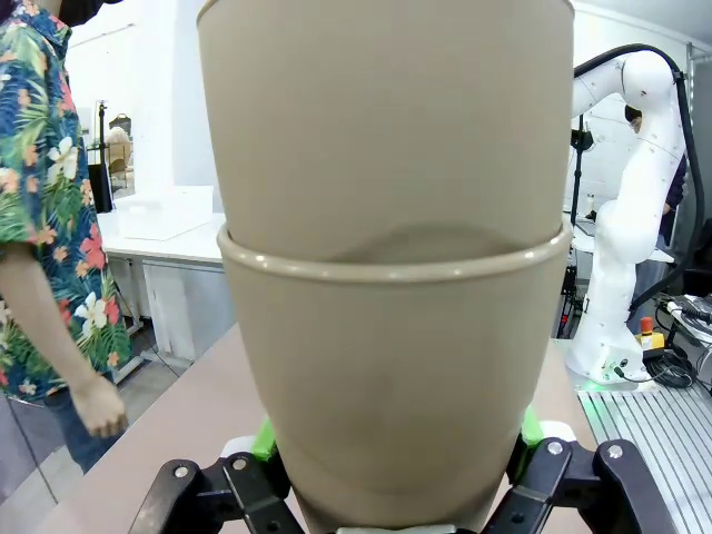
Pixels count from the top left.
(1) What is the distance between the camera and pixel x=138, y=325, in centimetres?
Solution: Roughly 248.1 cm
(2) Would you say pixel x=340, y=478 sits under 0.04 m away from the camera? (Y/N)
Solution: N
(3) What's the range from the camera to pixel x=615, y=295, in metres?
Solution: Roughly 0.765 m
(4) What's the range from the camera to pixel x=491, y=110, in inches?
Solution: Roughly 2.1 in
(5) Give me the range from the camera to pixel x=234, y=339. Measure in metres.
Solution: Roughly 0.680 m
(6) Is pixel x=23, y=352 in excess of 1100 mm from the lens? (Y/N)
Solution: N
